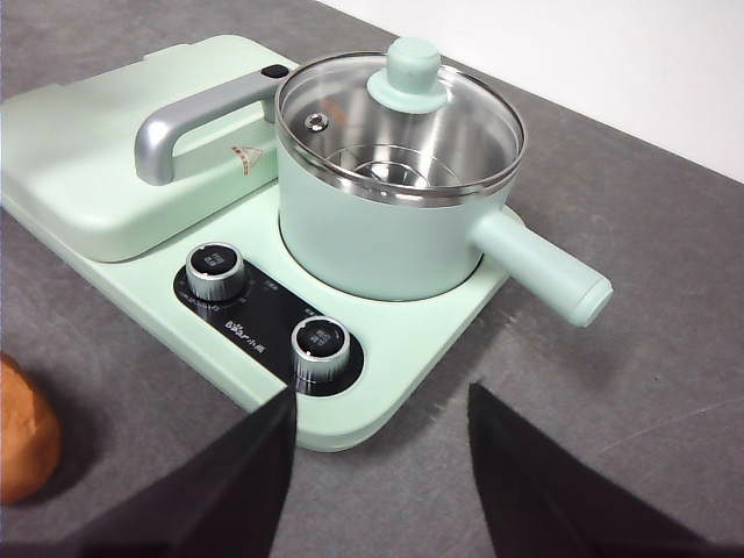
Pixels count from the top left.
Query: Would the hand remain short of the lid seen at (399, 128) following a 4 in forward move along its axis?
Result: yes
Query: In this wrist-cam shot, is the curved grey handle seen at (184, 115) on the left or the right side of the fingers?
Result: Going by the photo, left.
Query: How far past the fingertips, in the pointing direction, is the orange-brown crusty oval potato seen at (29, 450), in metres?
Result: I'd say 0.111 m.
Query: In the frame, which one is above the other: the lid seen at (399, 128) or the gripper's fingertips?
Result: The lid seen at (399, 128) appears above the gripper's fingertips in the frame.
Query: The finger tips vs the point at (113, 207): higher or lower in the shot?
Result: The finger tips are lower in the shot.
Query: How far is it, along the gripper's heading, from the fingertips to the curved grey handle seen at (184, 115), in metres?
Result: 0.240 m.
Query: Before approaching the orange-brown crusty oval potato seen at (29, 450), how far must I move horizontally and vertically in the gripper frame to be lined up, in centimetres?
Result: Move 17.8 cm left and 10.5 cm down.
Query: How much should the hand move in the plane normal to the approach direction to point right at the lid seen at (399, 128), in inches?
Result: You'd move 0.4 in right and 1.6 in up.
